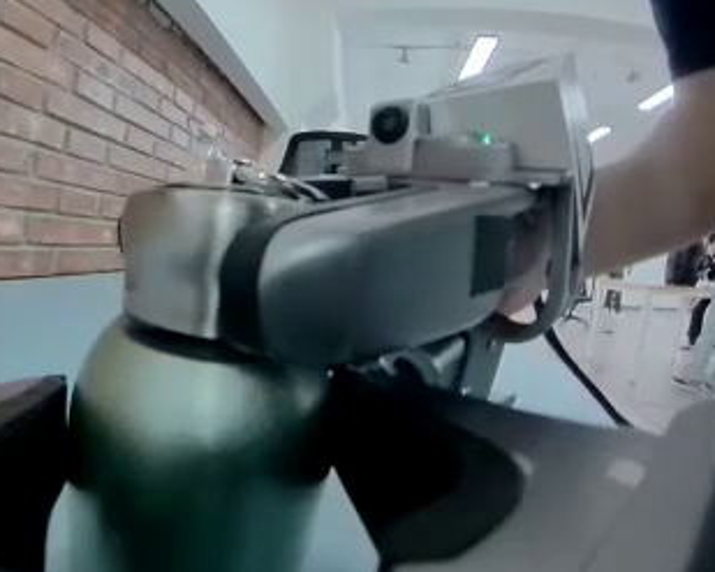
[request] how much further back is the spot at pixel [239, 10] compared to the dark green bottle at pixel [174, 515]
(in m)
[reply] The spot at pixel [239, 10] is 0.70 metres farther back.
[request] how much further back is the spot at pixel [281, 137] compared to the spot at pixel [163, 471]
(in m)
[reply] The spot at pixel [281, 137] is 1.44 metres farther back.
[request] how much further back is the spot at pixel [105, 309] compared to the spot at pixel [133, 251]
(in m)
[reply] The spot at pixel [105, 309] is 0.30 metres farther back.
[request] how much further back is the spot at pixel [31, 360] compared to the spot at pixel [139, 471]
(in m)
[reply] The spot at pixel [31, 360] is 0.12 metres farther back.
